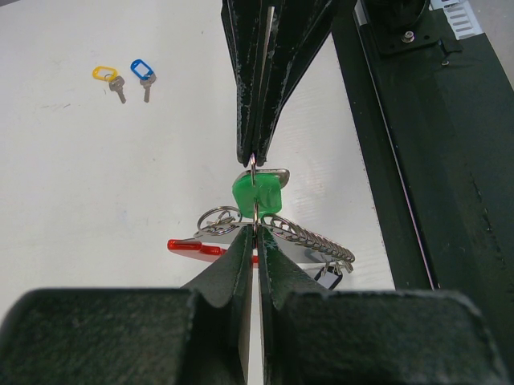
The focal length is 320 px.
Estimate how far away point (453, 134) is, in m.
0.337
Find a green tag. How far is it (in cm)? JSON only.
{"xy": [267, 188], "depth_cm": 14.7}
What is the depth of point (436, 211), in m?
0.317
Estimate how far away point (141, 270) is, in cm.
36.9
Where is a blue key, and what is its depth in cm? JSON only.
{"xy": [138, 62], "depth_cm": 47.8}
